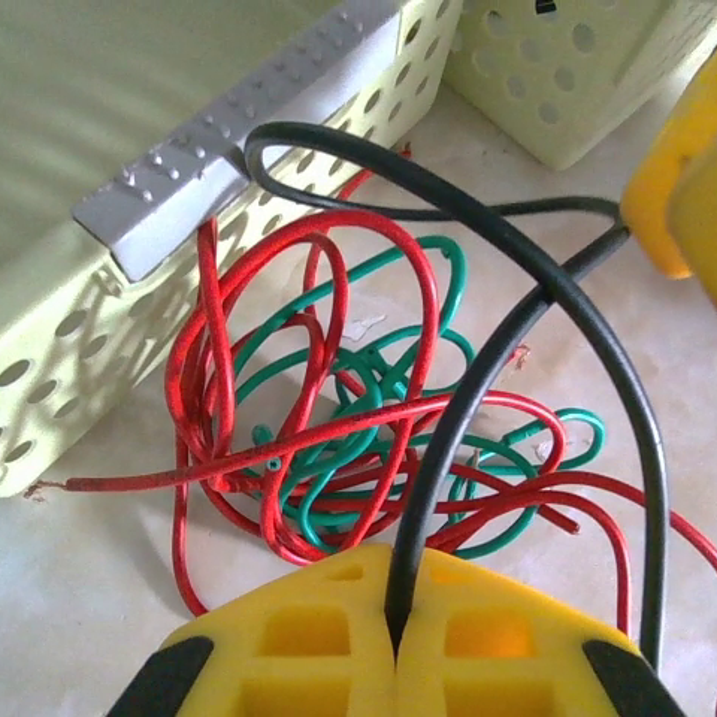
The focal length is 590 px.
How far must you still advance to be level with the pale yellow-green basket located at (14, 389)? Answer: Estimated 1.4 inches.
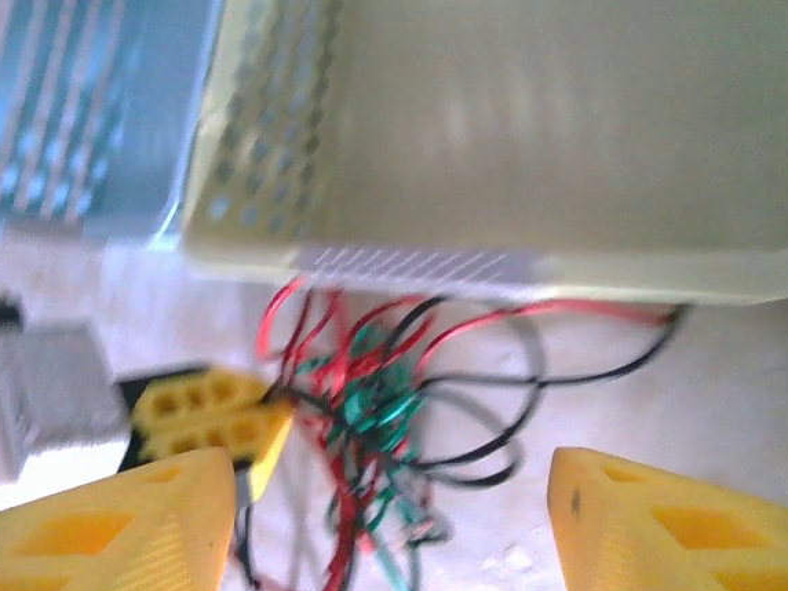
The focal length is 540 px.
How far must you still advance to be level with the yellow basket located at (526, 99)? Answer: Estimated 6.8 inches.
